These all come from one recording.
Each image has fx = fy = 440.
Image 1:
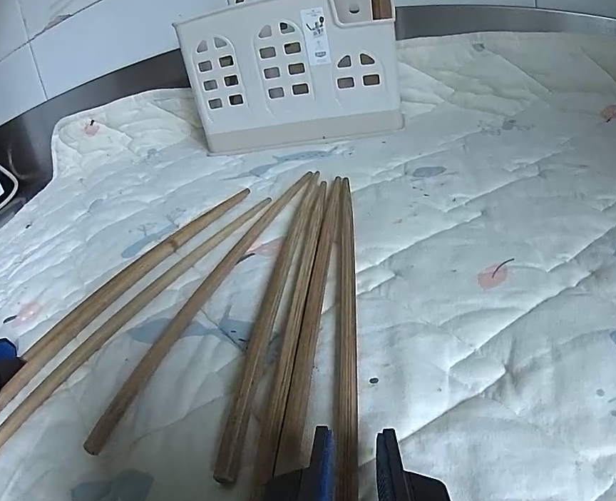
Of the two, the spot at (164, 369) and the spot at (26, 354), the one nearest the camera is the spot at (164, 369).
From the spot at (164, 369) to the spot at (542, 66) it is 17 in.
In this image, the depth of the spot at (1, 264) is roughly 14 in.
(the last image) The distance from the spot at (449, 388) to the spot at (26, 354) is 9 in.
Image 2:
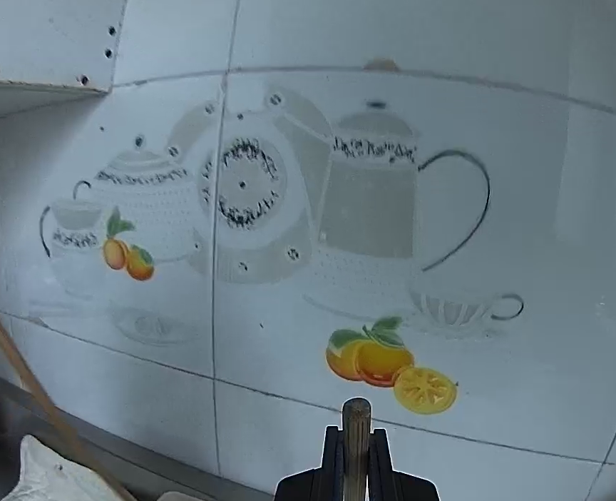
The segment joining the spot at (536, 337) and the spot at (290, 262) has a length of 7 in.
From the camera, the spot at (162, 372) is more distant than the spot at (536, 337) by 5 in.
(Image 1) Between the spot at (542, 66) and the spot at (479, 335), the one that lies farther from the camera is the spot at (542, 66).
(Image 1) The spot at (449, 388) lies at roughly 6 in from the camera.
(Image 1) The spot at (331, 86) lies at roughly 14 in from the camera.
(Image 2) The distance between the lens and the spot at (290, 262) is 12 in.
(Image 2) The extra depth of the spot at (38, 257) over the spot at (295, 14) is 5 in.
